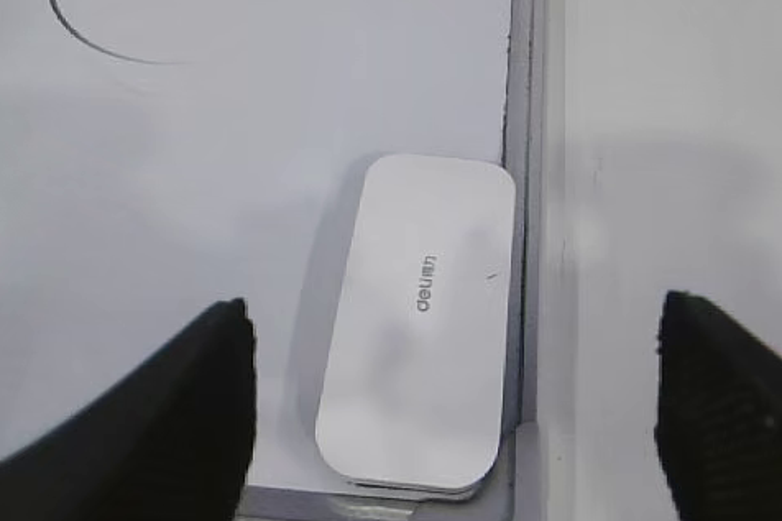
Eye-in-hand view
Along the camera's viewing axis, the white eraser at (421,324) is twenty-eight centimetres out.
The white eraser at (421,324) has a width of six centimetres.
